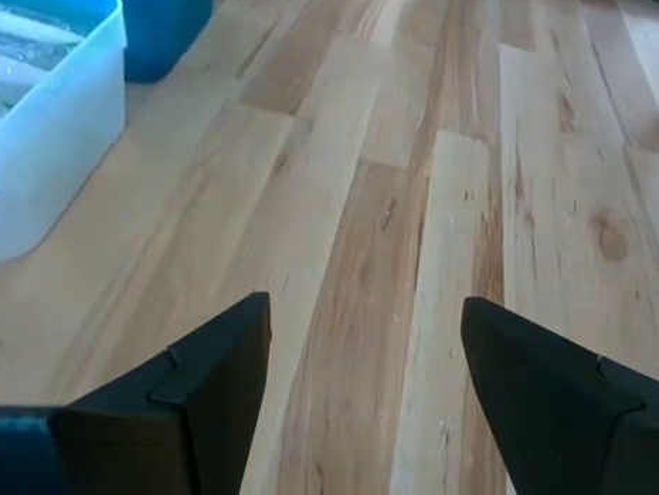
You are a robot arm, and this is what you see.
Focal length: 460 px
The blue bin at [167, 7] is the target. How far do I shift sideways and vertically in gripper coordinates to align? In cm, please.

left 9.8, up 9.2

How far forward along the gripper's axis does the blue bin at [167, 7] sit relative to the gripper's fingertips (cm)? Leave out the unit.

18.4

